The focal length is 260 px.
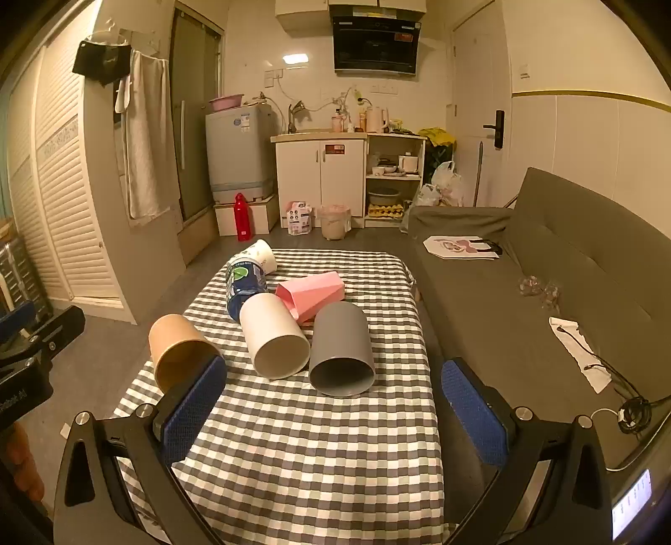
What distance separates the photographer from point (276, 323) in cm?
28.3

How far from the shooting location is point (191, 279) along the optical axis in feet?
4.82

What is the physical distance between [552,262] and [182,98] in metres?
2.31

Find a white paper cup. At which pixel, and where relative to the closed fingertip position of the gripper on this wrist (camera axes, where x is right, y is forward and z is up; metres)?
(262, 254), offset (-0.136, 0.337, 0.087)

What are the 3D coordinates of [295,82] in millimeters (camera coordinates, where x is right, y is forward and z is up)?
(-359, 1812, 1801)

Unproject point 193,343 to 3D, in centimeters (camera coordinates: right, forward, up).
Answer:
(-19.4, 30.7, -8.5)

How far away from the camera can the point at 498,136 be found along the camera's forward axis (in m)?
1.17

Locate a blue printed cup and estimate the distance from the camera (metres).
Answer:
(245, 285), 0.358 metres

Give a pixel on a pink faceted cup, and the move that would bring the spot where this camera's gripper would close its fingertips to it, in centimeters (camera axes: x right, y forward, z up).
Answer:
[315,296], offset (-3.0, 24.3, 1.5)

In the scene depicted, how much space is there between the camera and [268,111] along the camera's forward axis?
1.78 metres

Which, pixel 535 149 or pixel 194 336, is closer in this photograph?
pixel 194 336

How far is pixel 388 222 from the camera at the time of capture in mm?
2110

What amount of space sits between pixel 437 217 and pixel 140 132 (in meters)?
1.56

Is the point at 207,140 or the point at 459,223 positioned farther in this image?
the point at 207,140

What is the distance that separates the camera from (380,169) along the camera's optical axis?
1.99m

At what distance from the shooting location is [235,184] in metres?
1.85

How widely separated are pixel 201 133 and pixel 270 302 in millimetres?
2029

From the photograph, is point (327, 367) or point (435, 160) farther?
point (435, 160)

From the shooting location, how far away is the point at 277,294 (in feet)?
1.27

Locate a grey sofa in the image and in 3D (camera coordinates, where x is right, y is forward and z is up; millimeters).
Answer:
[489, 307], at (487, 713, -84)

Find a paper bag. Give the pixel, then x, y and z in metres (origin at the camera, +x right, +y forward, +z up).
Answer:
[461, 247], at (0.565, 1.055, 0.150)

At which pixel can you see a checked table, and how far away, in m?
[315,453], 0.211 m

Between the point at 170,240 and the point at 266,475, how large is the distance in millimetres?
1611
